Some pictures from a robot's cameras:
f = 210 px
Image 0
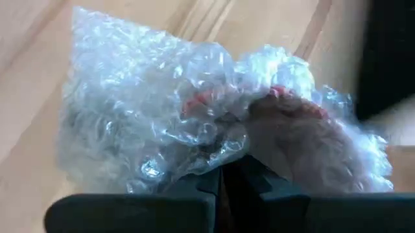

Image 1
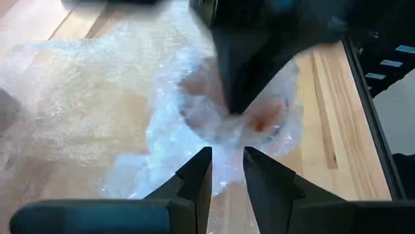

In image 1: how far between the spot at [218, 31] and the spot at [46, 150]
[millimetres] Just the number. 237
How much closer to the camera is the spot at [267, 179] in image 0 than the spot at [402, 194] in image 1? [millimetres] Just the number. 192
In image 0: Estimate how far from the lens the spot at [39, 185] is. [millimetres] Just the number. 153
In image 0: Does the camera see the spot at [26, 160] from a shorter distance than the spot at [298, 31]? yep
